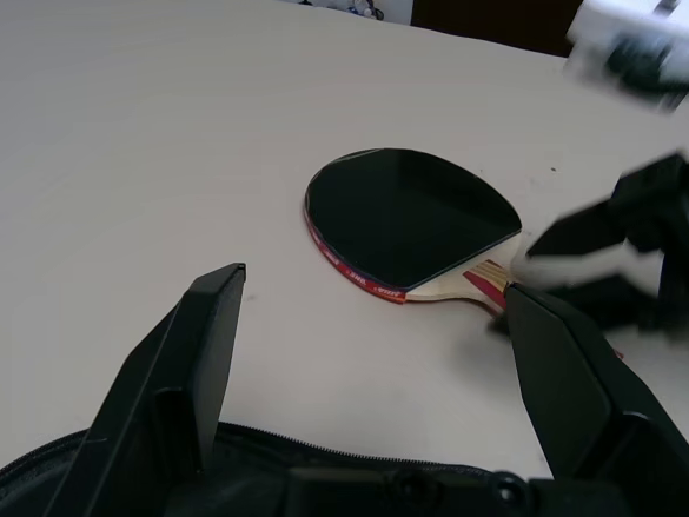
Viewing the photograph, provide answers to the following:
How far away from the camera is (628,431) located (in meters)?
0.079

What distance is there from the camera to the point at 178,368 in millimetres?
81

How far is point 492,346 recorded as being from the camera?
0.864 ft

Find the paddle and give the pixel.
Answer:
(409, 223)

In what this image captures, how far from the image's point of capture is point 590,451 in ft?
0.275

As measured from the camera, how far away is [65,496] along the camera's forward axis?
6.0 cm

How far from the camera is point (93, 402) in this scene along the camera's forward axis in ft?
0.748
